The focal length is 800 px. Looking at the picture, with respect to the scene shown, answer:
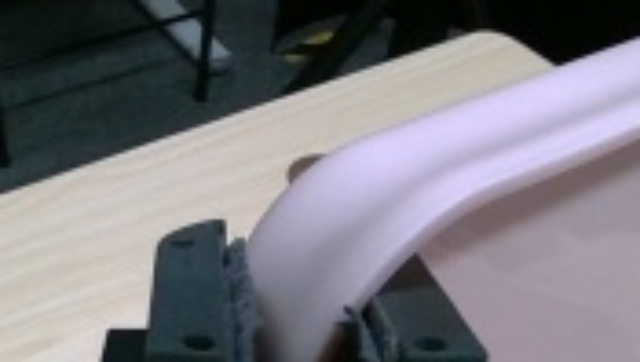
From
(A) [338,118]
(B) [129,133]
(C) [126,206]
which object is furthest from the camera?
(B) [129,133]

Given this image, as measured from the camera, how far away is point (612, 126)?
0.369 feet

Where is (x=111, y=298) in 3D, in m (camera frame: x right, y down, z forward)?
(-0.114, 0.064, 0.420)

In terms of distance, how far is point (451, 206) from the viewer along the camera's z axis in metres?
0.096

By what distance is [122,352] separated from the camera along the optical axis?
87 millimetres

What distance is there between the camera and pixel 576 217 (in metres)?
0.177

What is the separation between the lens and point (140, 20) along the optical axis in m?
1.776

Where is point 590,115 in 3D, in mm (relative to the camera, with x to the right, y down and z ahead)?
(36, -9, 114)

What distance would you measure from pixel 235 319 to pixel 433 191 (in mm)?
28

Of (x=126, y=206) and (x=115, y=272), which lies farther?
(x=126, y=206)

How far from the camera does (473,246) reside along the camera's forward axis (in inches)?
6.20

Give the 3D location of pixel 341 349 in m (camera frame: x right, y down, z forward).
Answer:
(0.002, 0.019, 0.092)

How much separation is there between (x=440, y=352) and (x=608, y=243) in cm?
12.0

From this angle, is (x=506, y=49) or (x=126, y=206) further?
(x=506, y=49)

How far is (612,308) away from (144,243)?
30.8cm

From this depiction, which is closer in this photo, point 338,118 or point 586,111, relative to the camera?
point 586,111

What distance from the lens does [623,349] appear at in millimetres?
210

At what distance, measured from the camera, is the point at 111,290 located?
0.424m

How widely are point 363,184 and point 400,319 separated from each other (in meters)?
0.019

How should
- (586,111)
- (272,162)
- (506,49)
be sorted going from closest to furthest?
(586,111)
(272,162)
(506,49)

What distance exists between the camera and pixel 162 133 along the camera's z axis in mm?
1515

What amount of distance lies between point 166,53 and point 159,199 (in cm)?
127.4
